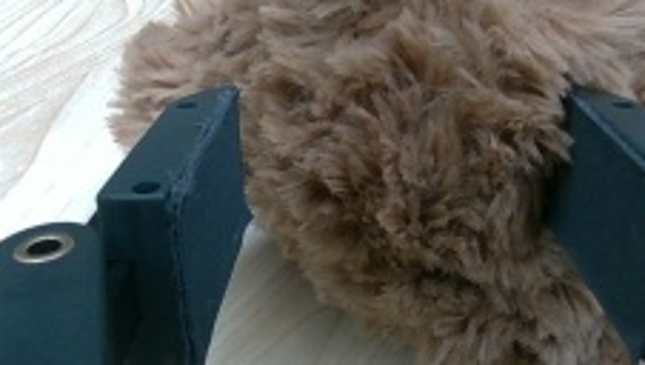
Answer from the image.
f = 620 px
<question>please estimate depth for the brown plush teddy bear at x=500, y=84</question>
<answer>9.7 centimeters</answer>
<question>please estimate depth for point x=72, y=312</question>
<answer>6.6 centimeters</answer>
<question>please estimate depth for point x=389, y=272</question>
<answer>12.2 centimeters</answer>
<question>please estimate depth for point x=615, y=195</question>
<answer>8.3 centimeters</answer>
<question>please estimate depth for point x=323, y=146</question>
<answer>11.6 centimeters</answer>
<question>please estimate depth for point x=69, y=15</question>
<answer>26.5 centimeters</answer>
